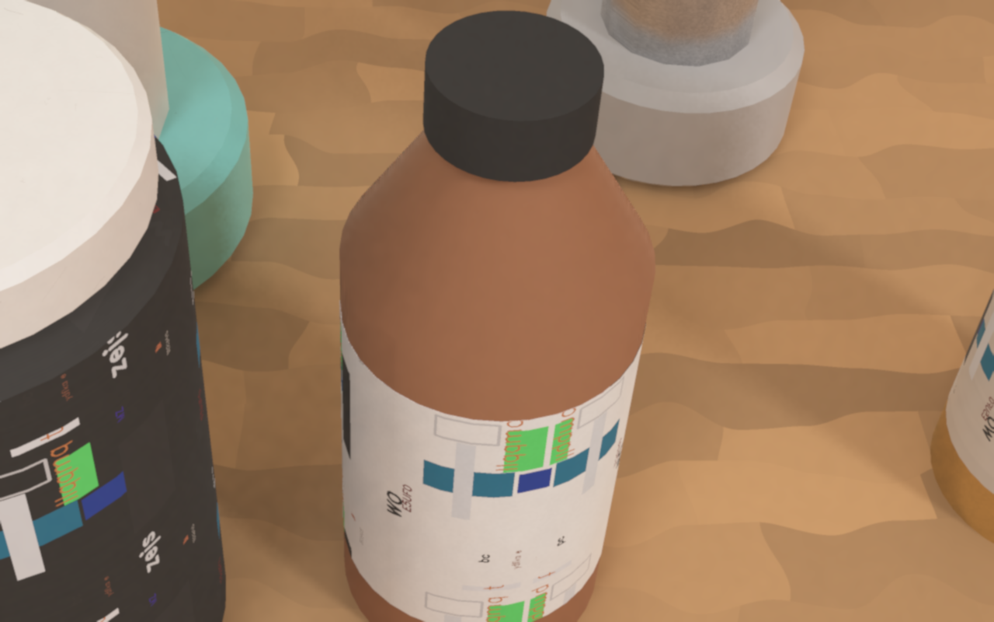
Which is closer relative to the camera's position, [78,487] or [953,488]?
[78,487]

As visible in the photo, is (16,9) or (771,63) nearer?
(16,9)

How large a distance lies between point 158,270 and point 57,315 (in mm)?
22

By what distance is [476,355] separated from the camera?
26.7 centimetres

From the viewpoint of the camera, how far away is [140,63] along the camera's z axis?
1.244 ft

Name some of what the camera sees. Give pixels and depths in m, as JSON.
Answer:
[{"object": "bottle", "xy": [490, 337], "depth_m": 0.266}]

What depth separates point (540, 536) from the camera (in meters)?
0.31

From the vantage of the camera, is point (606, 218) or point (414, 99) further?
point (414, 99)

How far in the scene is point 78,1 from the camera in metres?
0.35

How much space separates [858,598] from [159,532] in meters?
0.17

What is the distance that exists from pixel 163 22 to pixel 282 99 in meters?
0.06

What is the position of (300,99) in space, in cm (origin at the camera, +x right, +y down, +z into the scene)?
(-6.0, -6.5, 47.1)

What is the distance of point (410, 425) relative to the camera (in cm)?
28.5

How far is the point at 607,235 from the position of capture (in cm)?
27.1

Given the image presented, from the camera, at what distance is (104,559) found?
0.885ft

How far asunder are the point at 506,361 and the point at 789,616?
0.12 metres

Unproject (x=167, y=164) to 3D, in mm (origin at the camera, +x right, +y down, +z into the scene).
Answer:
(-57, -25, 266)

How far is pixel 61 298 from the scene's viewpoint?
23.0cm
